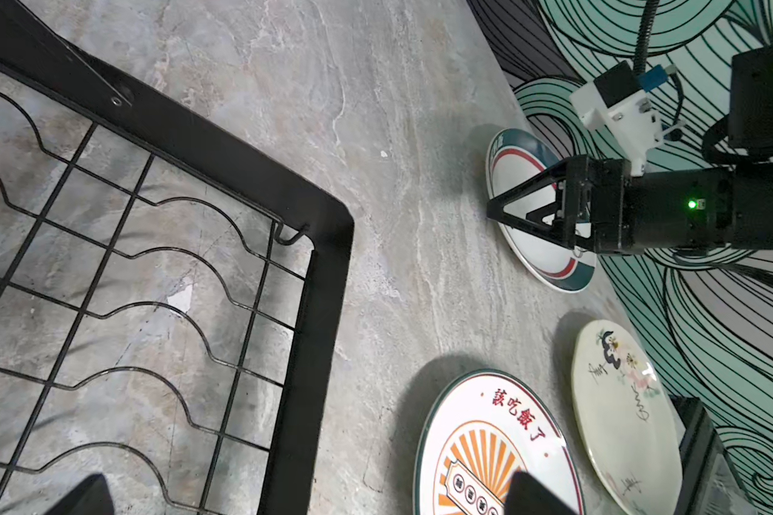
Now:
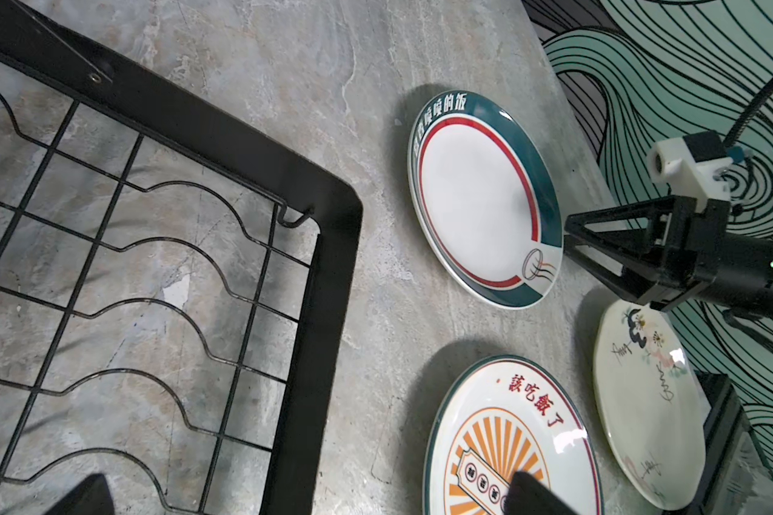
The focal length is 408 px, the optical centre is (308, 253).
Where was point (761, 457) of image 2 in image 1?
[737, 479]
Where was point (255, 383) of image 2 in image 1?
[253, 389]
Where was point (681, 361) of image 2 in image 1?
[654, 382]
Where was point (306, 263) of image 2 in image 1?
[301, 276]
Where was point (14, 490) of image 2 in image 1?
[21, 484]
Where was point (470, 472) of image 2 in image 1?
[457, 483]
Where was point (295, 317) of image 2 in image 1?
[291, 326]
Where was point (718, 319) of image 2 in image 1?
[686, 344]
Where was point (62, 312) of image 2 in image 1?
[76, 312]
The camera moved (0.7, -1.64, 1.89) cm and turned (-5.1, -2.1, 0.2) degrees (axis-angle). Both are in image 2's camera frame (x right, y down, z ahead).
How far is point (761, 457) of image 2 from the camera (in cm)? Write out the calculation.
In image 1: (737, 479)
Lens distortion: small, but non-square pixels can throw off triangulation
Estimated depth ≈ 56.8 cm
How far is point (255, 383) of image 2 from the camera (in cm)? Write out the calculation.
In image 1: (253, 389)
Lens distortion: small, but non-square pixels can throw off triangulation
Estimated depth ≈ 24.9 cm
